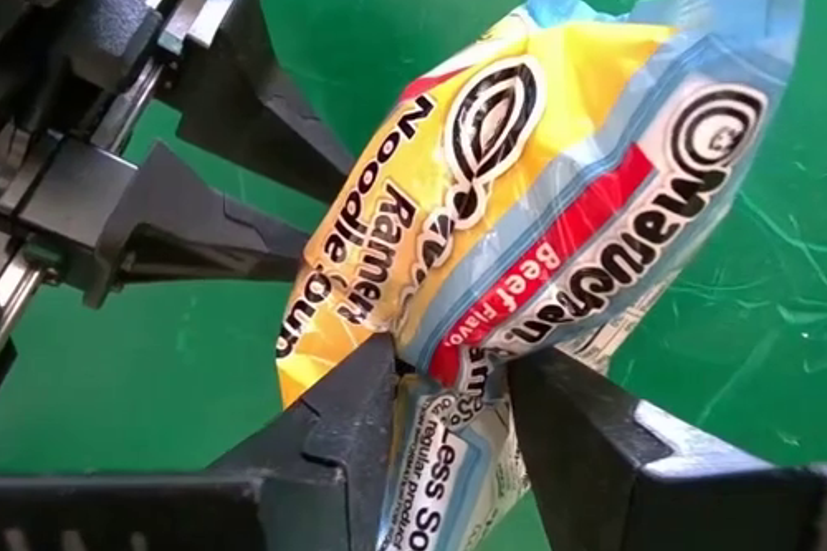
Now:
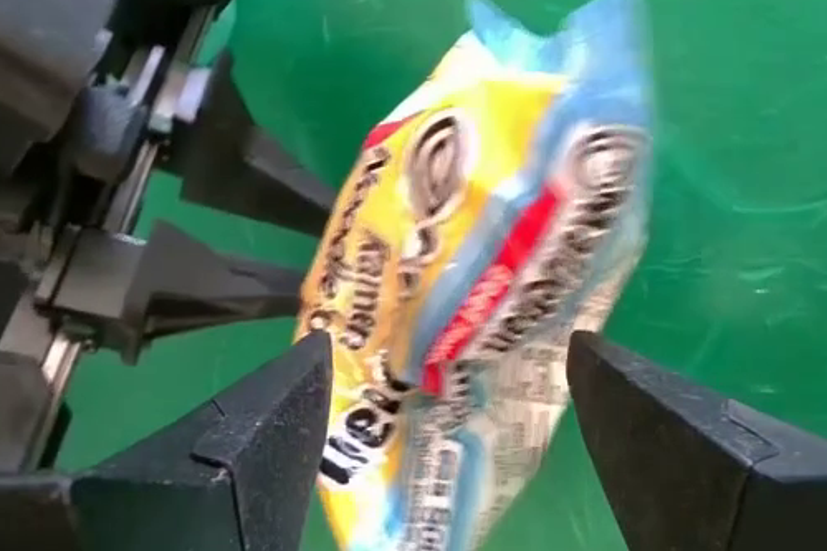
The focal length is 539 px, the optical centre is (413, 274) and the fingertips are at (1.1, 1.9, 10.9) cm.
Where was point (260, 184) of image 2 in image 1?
[272, 129]
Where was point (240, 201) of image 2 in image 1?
[244, 146]
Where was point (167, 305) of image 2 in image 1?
[150, 245]
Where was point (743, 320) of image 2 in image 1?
[780, 362]
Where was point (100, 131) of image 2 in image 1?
[104, 27]
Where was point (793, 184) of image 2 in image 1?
out of view
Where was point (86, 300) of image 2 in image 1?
[58, 219]
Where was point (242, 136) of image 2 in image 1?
[261, 73]
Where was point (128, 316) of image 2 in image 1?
[104, 247]
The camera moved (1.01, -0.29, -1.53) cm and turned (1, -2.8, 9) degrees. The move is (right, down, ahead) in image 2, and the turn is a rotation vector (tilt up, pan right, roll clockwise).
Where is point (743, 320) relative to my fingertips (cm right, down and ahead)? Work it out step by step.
Same point in image 1: (780, 362)
Lens distortion: small
With the camera's turn undone = (780, 362) rotated by (-1, 2.8, -9) degrees = (831, 312)
Parallax in x = 831 - 743 = 88 px
Pixels from centre = 831 - 413 = 418 px
Depth = (focal length × move right - pixels from centre × move ahead) / parallax = (539 × 1.01 - 418 × (-1.53)) / 88 = (544.39 - (-639.54)) / 88 = 1183.93 / 88 = 13.5 cm
Right of the camera = (x - centre x) × depth / focal length = (743 - 413) × 13.5 / 539 = 8.3 cm
Down from the camera = (y - centre y) × depth / focal length = (320 - 274) × 13.5 / 539 = 1.2 cm
From the fingertips = (right, down, depth) - fingertips = (8.3, 1.2, 13.5) - (1.1, 1.9, 10.9) = (7.2, -0.7, 2.6) cm
If I closed now, would that point be between the fingertips? no
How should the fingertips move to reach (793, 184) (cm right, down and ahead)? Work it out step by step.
Same point in image 1: out of view, so can't triangulate
Depth ≈ 12.9 cm
Right of the camera = (x - centre x) × depth / focal length = (793 - 413) × 12.9 / 539 = 9.1 cm
Down from the camera = (y - centre y) × depth / focal length = (184 - 274) × 12.9 / 539 = -2.2 cm
From the fingertips = (right, down, depth) - fingertips = (9.1, -2.2, 12.9) - (1.1, 1.9, 10.9) = (8.0, -4.1, 2.0) cm
If I closed now, would that point be between the fingertips? no
